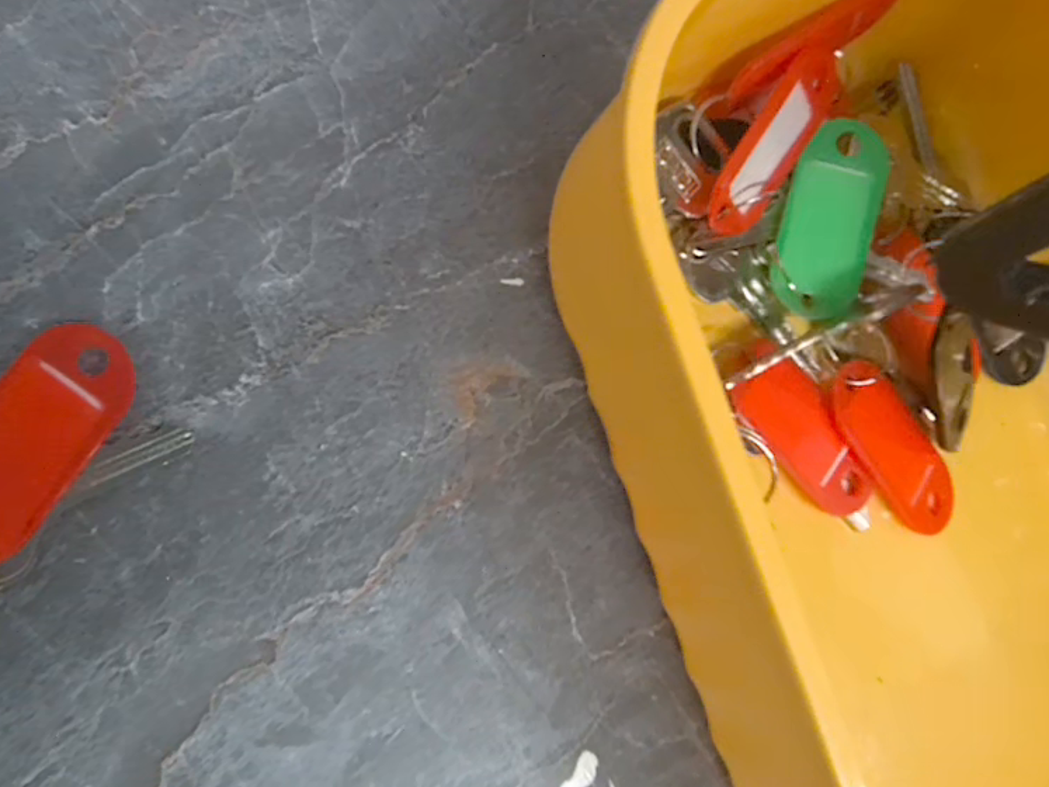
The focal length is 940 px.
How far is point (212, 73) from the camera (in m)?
0.209
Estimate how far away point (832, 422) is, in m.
0.236
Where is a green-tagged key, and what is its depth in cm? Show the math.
Position in the image: (836, 190)
Edges: (803, 317), (854, 121)
Size in pixels = sqrt((854 - 803)**2 + (317 - 121)**2) = 203 px
True size ~ 4.9 cm
Depth = focal length * true size / size in pixels = 940 * 4.9 / 203 = 22.7 cm
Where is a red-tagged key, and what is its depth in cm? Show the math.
Position in the image: (874, 418)
Edges: (844, 365), (942, 529)
Size in pixels = sqrt((942 - 844)**2 + (529 - 365)**2) = 191 px
True size ~ 4.9 cm
Depth = focal length * true size / size in pixels = 940 * 4.9 / 191 = 24.1 cm
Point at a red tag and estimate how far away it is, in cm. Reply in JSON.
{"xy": [13, 460], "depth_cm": 17.9}
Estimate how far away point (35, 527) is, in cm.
17.9
